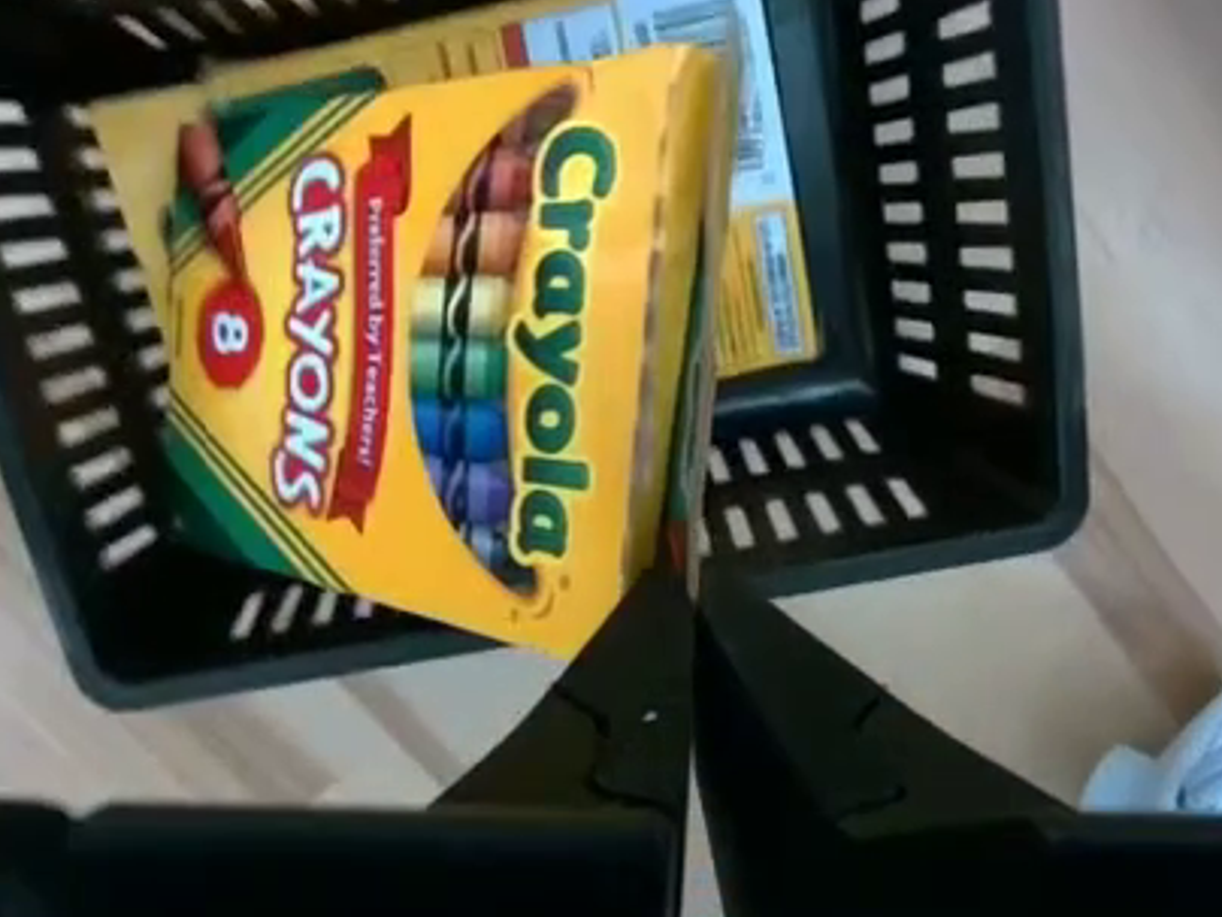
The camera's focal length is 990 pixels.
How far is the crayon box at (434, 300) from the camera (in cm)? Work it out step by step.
Physical size ~ 6.7 cm
Opposite edges: (408, 608), (454, 83)
Size in pixels = sqrt((454 - 408)**2 + (608 - 83)**2) = 527 px
Depth = focal length * physical size / size in pixels = 990 * 6.7 / 527 = 12.6 cm
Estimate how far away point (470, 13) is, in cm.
16.7
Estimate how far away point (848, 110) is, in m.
0.174
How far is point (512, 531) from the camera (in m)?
0.117
